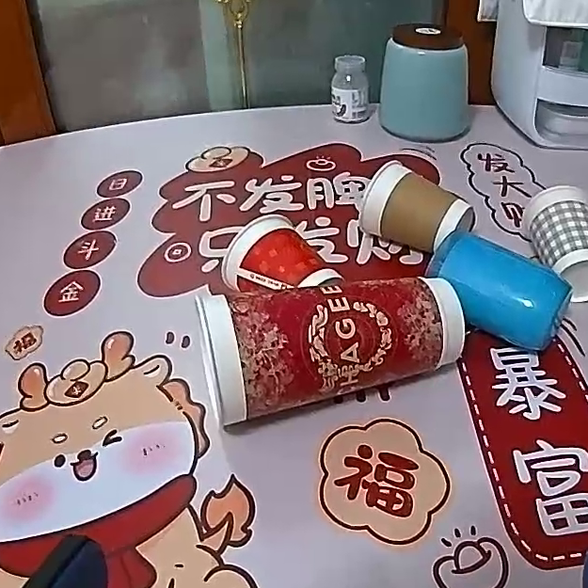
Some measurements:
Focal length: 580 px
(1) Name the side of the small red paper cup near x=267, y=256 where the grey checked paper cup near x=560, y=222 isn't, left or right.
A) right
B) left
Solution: B) left
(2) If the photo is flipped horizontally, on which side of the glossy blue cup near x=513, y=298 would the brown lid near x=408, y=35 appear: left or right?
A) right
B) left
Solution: A) right
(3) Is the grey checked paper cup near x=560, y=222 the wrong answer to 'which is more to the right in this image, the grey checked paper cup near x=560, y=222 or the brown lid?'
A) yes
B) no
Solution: B) no
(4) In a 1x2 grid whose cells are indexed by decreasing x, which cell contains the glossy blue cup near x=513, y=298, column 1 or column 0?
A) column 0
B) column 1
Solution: A) column 0
